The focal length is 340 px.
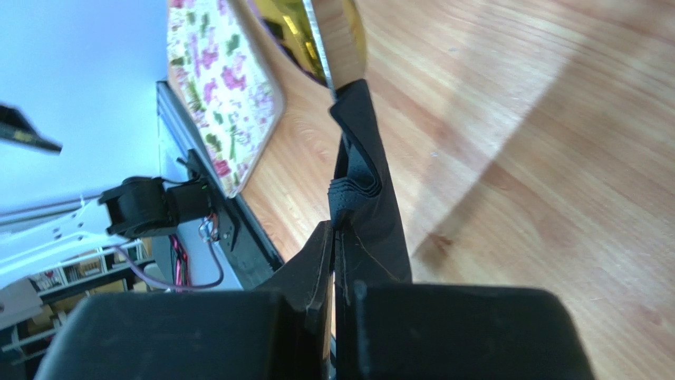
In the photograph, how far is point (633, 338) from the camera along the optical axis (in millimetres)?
161

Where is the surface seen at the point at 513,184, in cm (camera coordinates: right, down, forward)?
(10.1, -0.2, 18.9)

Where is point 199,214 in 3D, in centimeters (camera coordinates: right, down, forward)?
(-22.0, 4.1, 55.9)

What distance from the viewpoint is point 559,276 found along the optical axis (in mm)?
181

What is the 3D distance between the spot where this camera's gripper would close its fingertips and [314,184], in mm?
197

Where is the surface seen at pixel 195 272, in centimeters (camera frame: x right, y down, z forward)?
(-32.3, 19.7, 79.8)

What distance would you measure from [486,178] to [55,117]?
0.82 m

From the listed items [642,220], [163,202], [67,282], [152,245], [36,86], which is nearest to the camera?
[642,220]

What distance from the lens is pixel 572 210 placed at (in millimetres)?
169

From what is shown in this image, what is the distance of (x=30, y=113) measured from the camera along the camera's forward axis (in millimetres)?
645

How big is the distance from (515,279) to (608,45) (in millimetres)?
129

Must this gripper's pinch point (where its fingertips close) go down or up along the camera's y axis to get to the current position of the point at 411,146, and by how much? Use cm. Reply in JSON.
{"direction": "up", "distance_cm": 4.7}

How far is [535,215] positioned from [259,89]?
0.30 m

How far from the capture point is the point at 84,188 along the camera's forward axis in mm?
846

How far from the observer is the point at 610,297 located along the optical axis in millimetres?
164

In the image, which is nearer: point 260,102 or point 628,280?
point 628,280

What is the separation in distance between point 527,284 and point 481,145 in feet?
0.28

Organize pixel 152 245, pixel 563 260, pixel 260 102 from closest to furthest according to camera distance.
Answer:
pixel 563 260
pixel 260 102
pixel 152 245

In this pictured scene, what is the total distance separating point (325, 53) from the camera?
0.11 m

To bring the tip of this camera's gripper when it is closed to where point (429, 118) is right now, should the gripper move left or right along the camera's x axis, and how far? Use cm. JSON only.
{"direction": "right", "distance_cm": 6.4}

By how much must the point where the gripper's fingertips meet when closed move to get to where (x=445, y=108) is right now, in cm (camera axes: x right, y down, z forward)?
(7.1, -6.7, 6.3)

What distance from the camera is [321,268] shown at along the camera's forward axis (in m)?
0.09

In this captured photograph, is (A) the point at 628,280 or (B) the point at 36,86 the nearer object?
(A) the point at 628,280

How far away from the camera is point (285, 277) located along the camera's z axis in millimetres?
85

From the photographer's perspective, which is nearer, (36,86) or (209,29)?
(209,29)

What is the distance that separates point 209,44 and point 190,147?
0.796 ft

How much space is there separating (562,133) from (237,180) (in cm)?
40.8
